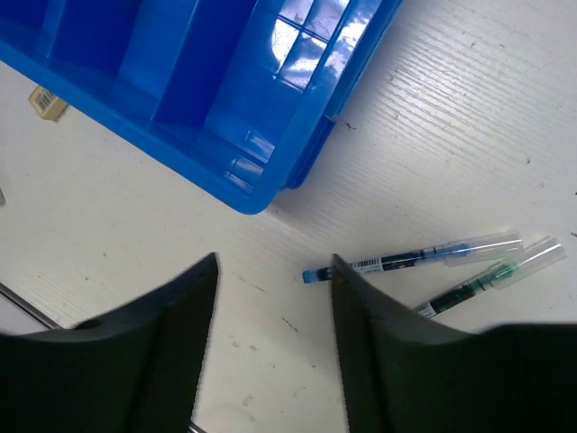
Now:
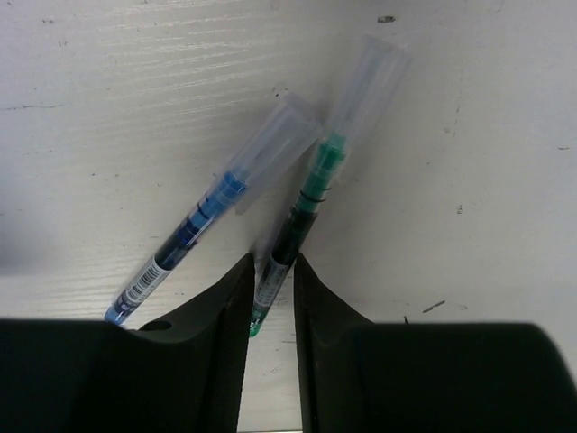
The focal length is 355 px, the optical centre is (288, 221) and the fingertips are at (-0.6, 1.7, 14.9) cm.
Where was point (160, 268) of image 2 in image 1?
[380, 263]
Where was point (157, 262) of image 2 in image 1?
[382, 259]
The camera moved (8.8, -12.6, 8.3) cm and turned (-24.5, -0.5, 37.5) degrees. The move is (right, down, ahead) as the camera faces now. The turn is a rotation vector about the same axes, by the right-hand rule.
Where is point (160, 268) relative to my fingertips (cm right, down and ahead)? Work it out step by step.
In image 1: (380, 263)
Lens distortion: small
Corrected for the turn = (380, 263) rotated by (24.5, 0.5, -37.5) degrees = (346, 45)
Shift in y = 45 - 268 = -223 px
Pixels from centre = 45 - 221 = -176 px
Depth = (focal length × move down - pixels from centre × move ahead) / shift = (355 × (-12.6) - (-176) × 8.3) / (-223) = (-4473 - (-1460.8)) / (-223) = -3012.2 / (-223) = 13.5 cm
Right of the camera = (x - centre x) × depth / focal length = (160 - 288) × 13.5 / 355 = -4.9 cm
Down from the camera = (y - centre y) × depth / focal length = (268 - 221) × 13.5 / 355 = 1.8 cm
Offset = (right, down, depth) - fingertips = (-4.9, 1.8, 13.5) - (-0.6, 1.7, 14.9) = (-4.3, 0.1, -1.4) cm
Between the fingers? maybe
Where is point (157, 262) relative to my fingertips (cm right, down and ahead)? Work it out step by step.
In image 1: (382, 259)
Lens distortion: small
Corrected for the turn = (382, 259) rotated by (24.5, 0.5, -37.5) degrees = (346, 40)
Shift in y = 40 - 262 = -222 px
Pixels from centre = 40 - 221 = -181 px
Depth = (focal length × move down - pixels from centre × move ahead) / shift = (355 × (-12.6) - (-181) × 8.3) / (-222) = (-4473 - (-1502.3)) / (-222) = -2970.7 / (-222) = 13.4 cm
Right of the camera = (x - centre x) × depth / focal length = (157 - 288) × 13.4 / 355 = -4.9 cm
Down from the camera = (y - centre y) × depth / focal length = (262 - 221) × 13.4 / 355 = 1.5 cm
Offset = (right, down, depth) - fingertips = (-4.9, 1.5, 13.4) - (-0.6, 1.7, 14.9) = (-4.3, -0.2, -1.5) cm
Between the fingers? maybe
